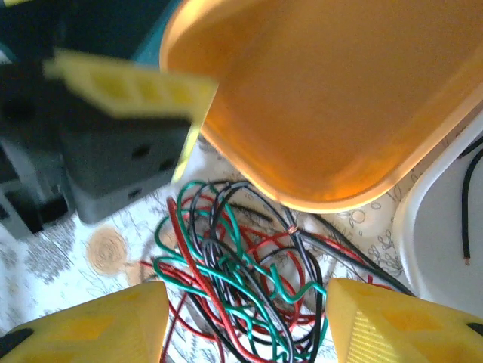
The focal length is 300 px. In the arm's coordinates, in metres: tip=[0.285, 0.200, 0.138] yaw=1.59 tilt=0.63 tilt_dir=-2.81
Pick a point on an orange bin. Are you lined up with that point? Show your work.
Orange bin: pixel (339, 92)
Spot straight below the gripper: (283, 255)
Gap right in the image ~ 0.047 m
Gap up in the image ~ 0.116 m
Image right, in the arm's axes = (cos(yaw), sin(yaw)) = (cos(1.59), sin(1.59)) = (-0.019, 1.000)
Image up, in the arm's axes = (-sin(yaw), cos(yaw)) = (-1.000, -0.019)
Move = gap right * image right + gap up * image up = 0.047 * (-0.019, 1.000) + 0.116 * (-1.000, -0.019) = (-0.117, 0.045) m
Goal = tip + move = (0.285, 0.200) + (-0.117, 0.045) = (0.168, 0.245) m
Length of the move = sqrt((-0.117)**2 + 0.045**2) = 0.125 m
Lined up (within 0.02 m)? 0.125 >= 0.02, so no
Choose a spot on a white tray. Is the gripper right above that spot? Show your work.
White tray: pixel (428, 215)
Spot straight below the gripper: (283, 255)
Gap right in the image ~ 0.097 m
Gap up in the image ~ 0.026 m
Image right, in the arm's axes = (cos(yaw), sin(yaw)) = (cos(1.59), sin(1.59)) = (-0.019, 1.000)
Image up, in the arm's axes = (-sin(yaw), cos(yaw)) = (-1.000, -0.019)
Move = gap right * image right + gap up * image up = 0.097 * (-0.019, 1.000) + 0.026 * (-1.000, -0.019) = (-0.028, 0.097) m
Goal = tip + move = (0.285, 0.200) + (-0.028, 0.097) = (0.257, 0.297) m
Length of the move = sqrt((-0.028)**2 + 0.097**2) = 0.101 m
Lined up (within 0.02 m)? 0.101 >= 0.02, so no
